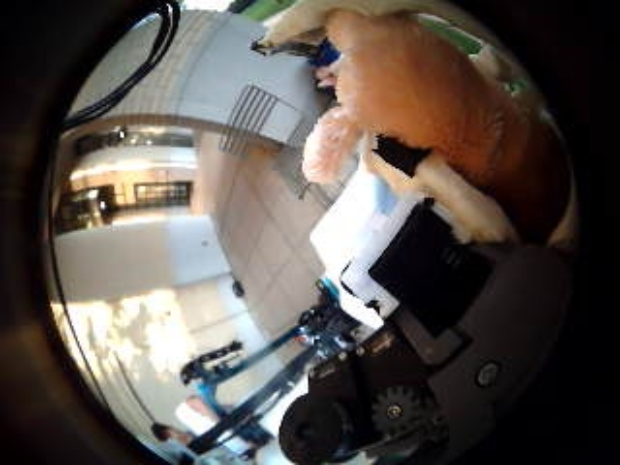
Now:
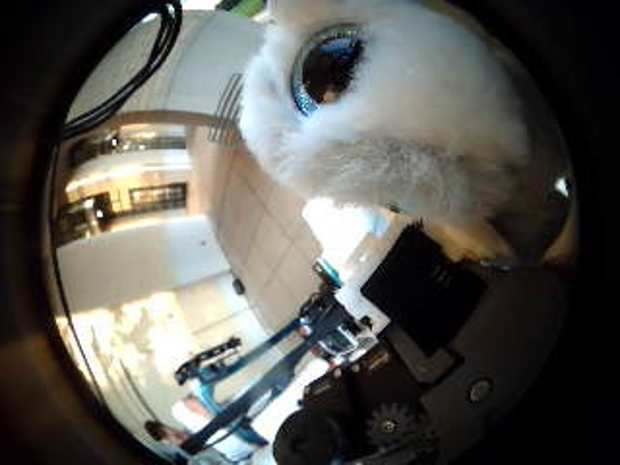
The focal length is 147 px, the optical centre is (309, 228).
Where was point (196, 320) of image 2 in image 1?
[195, 320]
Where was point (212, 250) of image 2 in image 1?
[213, 251]
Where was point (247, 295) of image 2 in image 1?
[246, 298]
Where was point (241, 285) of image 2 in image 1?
[240, 288]
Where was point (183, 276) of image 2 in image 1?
[183, 274]
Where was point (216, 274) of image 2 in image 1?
[216, 275]
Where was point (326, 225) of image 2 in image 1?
[331, 250]
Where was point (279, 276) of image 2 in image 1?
[280, 281]
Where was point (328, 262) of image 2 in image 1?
[329, 279]
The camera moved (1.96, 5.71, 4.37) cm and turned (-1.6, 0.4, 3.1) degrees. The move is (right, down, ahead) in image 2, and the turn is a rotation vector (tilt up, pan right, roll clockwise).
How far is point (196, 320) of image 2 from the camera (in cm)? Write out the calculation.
In image 1: (195, 320)
Lens distortion: too large to triangulate
Depth ≈ 197.5 cm
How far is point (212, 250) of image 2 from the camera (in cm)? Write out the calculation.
In image 1: (213, 251)
Lens distortion: too large to triangulate
Depth ≈ 308.8 cm
